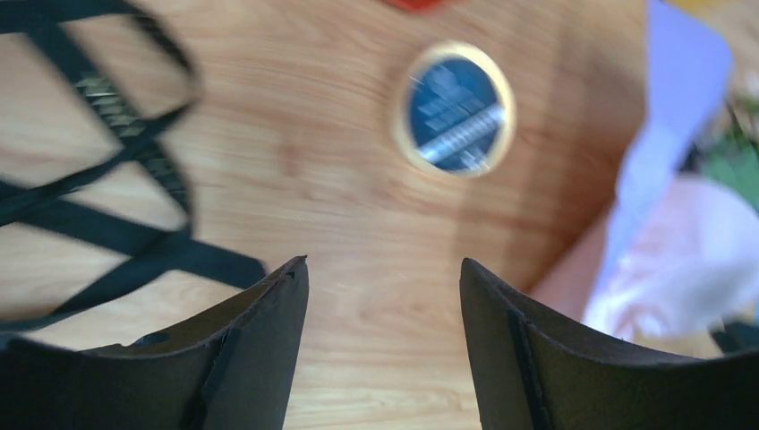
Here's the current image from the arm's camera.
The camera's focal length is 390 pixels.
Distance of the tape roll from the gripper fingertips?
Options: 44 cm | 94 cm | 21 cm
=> 21 cm
